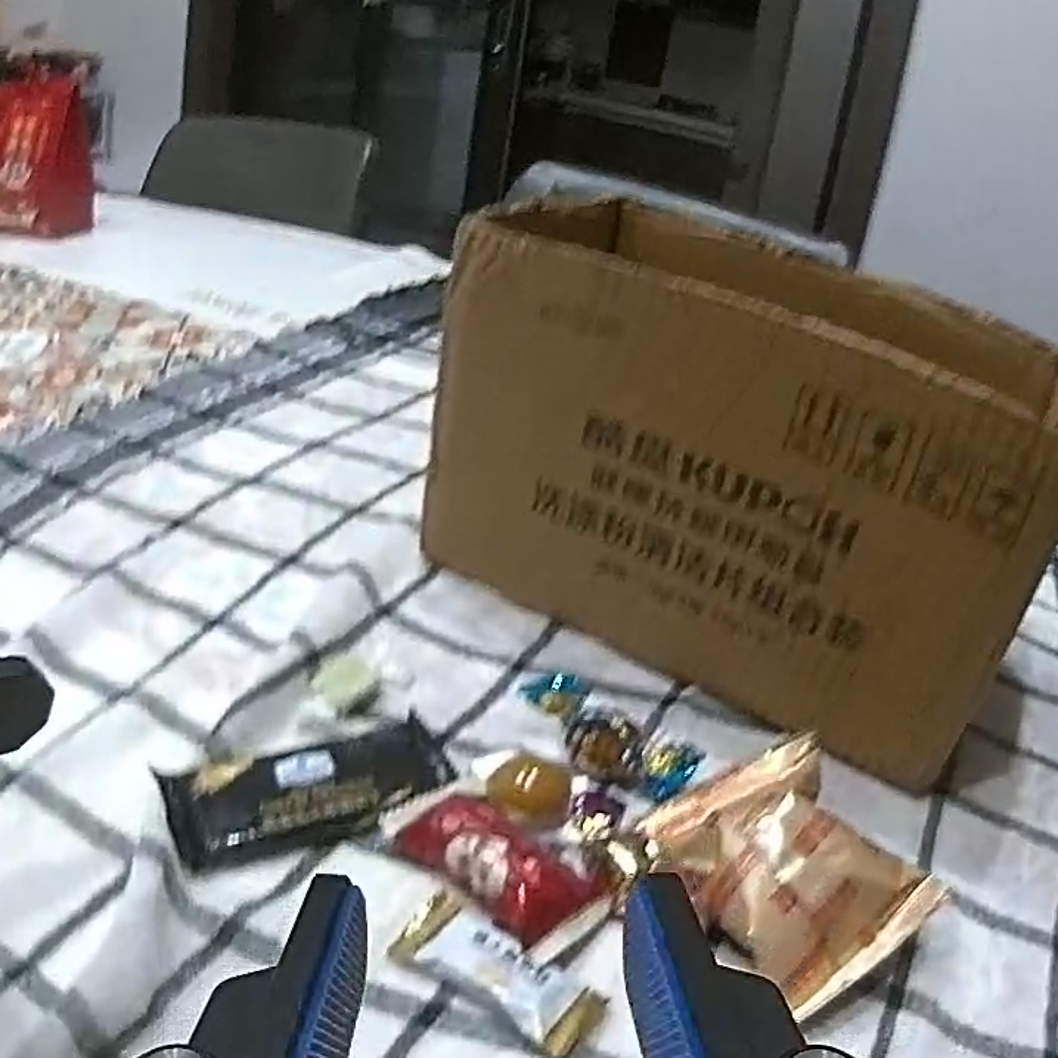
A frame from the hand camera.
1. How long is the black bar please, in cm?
9.1 centimeters
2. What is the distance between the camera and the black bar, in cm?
27.6 centimeters
